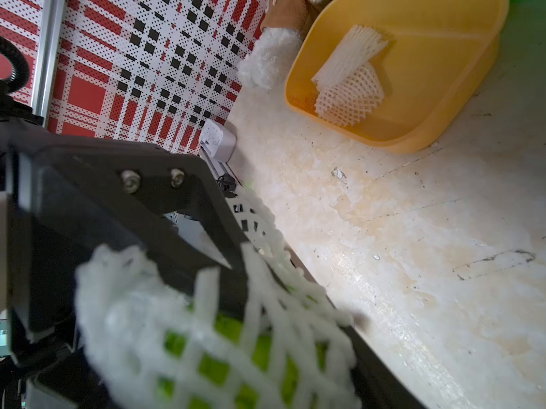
Please indicate whether the robot's gripper is to the left or right of the plush toy at pixel (263,70) in the image.
Left

Moving the plush toy at pixel (263,70) horizontally to reach the yellow tray at pixel (434,63): right or left?
Right

